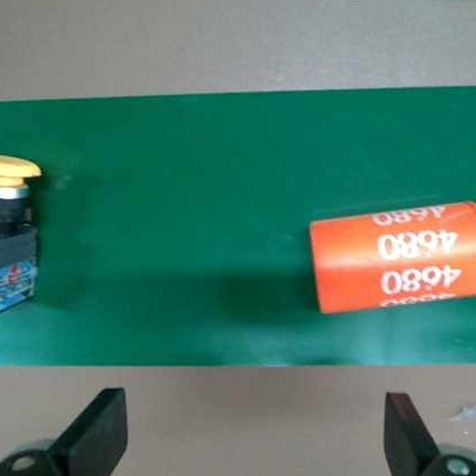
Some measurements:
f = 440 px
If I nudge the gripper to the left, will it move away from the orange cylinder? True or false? True
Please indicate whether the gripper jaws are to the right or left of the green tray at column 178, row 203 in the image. Right
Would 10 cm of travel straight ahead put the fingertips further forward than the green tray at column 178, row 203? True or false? True
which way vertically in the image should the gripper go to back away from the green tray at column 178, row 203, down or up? Down
